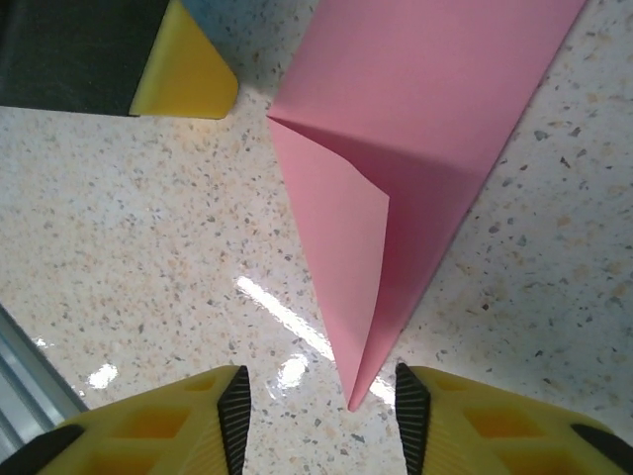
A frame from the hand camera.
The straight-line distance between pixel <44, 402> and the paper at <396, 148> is 0.257 m.
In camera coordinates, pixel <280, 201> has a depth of 0.171 m.
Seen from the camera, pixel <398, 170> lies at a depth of 0.149 m.
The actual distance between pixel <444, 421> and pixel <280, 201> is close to 0.122 m.
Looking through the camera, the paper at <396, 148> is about 0.150 m away.
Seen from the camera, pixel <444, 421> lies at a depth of 0.064 m.
